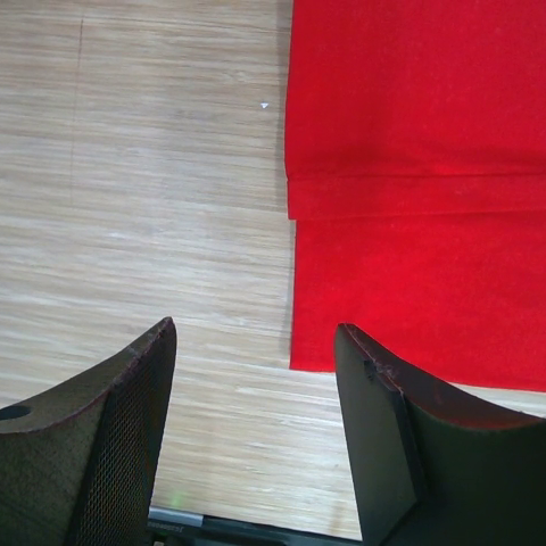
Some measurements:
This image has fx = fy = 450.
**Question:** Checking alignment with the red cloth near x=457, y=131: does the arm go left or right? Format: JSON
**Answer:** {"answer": "right"}

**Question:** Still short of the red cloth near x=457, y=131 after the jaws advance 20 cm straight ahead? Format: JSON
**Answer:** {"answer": false}

